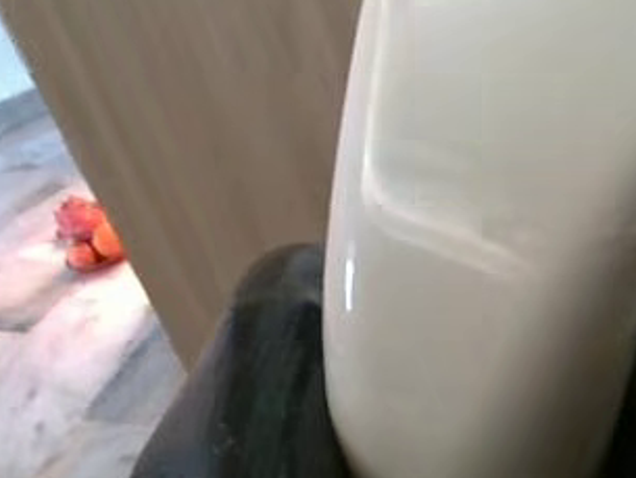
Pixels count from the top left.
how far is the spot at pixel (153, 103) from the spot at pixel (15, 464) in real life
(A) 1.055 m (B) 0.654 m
B

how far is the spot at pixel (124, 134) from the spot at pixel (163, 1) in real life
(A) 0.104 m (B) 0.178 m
B

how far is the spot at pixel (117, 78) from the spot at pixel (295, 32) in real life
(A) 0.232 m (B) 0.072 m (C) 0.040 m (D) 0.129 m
A

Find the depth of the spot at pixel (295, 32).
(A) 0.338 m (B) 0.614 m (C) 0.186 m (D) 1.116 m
D

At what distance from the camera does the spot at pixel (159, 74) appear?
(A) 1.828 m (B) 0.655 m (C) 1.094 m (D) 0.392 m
C

